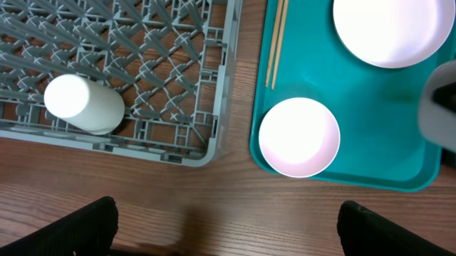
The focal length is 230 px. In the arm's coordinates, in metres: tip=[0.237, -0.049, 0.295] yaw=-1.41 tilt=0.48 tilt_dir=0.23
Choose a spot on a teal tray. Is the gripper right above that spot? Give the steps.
Teal tray: pixel (387, 159)
Going straight down, the gripper lands at: (234, 152)
Offset right in the picture: about 0.254 m
Offset up in the picture: about -0.010 m
Picture right, in the arm's axes = (cos(yaw), sin(yaw)) = (cos(-1.41), sin(-1.41)) = (0.160, -0.987)
Picture up, in the arm's axes = (-sin(yaw), cos(yaw)) = (0.987, 0.160)
Move = offset right * picture right + offset up * picture up = 0.254 * (0.160, -0.987) + (-0.010) * (0.987, 0.160) = (0.031, -0.252) m
Target = tip + move = (0.237, -0.049) + (0.031, -0.252) = (0.268, -0.301) m
Length of the move = sqrt(0.031^2 + (-0.252)^2) = 0.254 m
Lined up (within 0.02 m)? 0.254 >= 0.02, so no
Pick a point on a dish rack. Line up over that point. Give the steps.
Dish rack: pixel (181, 81)
Going straight down, the gripper lands at: (234, 152)
Offset right in the picture: about -0.072 m
Offset up in the picture: about 0.102 m
Picture right, in the arm's axes = (cos(yaw), sin(yaw)) = (cos(-1.41), sin(-1.41)) = (0.160, -0.987)
Picture up, in the arm's axes = (-sin(yaw), cos(yaw)) = (0.987, 0.160)
Move = offset right * picture right + offset up * picture up = -0.072 * (0.160, -0.987) + 0.102 * (0.987, 0.160) = (0.089, 0.087) m
Target = tip + move = (0.237, -0.049) + (0.089, 0.087) = (0.326, 0.038) m
Length of the move = sqrt(0.089^2 + 0.087^2) = 0.124 m
Lined up to begin with (within 0.02 m)? 0.124 >= 0.02, so no
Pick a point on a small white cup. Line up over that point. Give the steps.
Small white cup: pixel (84, 103)
Going straight down, the gripper lands at: (234, 152)
Offset right in the picture: about -0.183 m
Offset up in the picture: about 0.067 m
Picture right, in the arm's axes = (cos(yaw), sin(yaw)) = (cos(-1.41), sin(-1.41)) = (0.160, -0.987)
Picture up, in the arm's axes = (-sin(yaw), cos(yaw)) = (0.987, 0.160)
Move = offset right * picture right + offset up * picture up = -0.183 * (0.160, -0.987) + 0.067 * (0.987, 0.160) = (0.037, 0.191) m
Target = tip + move = (0.237, -0.049) + (0.037, 0.191) = (0.274, 0.142) m
Length of the move = sqrt(0.037^2 + 0.191^2) = 0.195 m
Lined up to begin with (within 0.02 m)? 0.195 >= 0.02, so no
